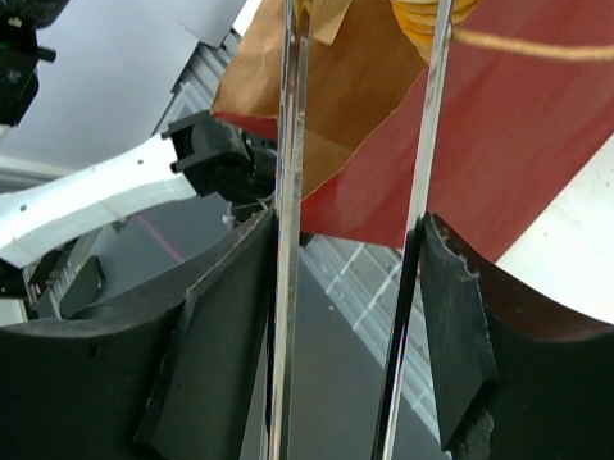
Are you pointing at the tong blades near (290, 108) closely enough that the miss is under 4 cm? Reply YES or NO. YES
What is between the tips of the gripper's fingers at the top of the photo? Something yellow-orange that looks like wound cord or yarn is at the fingertips.
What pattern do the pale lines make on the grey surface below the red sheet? A grid of crossing lines
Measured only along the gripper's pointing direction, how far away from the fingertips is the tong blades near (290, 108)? I'd say 2.9 cm.
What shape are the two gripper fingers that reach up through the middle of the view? They are long, thin, straight strips.
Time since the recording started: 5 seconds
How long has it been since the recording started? It has been 5 seconds since the recording started.
